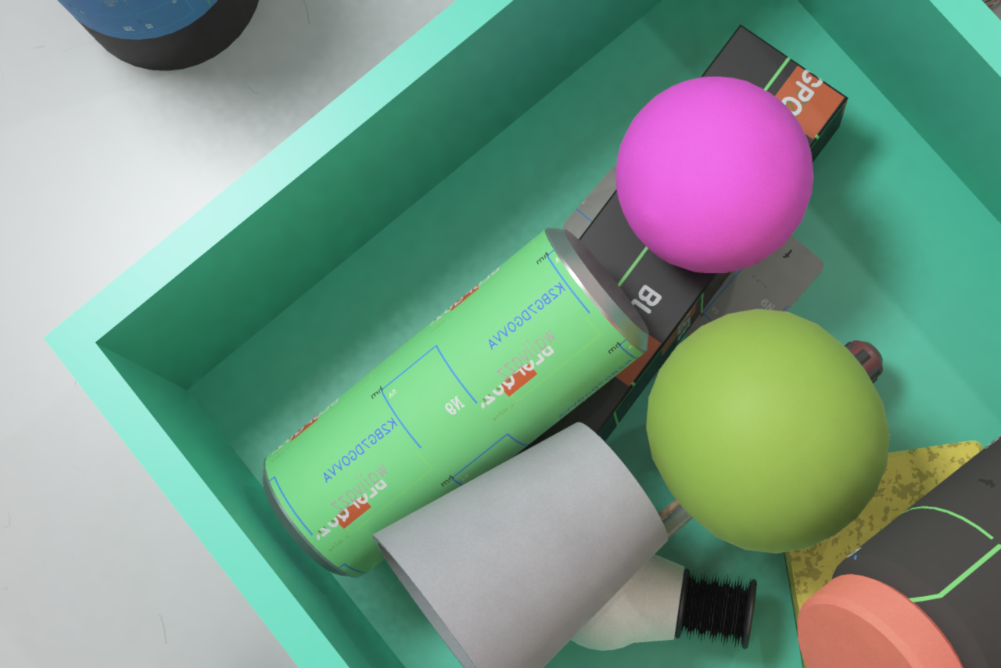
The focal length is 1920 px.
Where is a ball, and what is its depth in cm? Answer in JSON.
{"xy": [714, 174], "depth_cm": 62.1}
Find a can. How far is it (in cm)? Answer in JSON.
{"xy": [454, 400], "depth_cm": 62.8}
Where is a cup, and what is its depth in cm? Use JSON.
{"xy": [525, 550], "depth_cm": 60.5}
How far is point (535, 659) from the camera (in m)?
0.613
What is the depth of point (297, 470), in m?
0.642
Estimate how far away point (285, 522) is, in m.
0.642
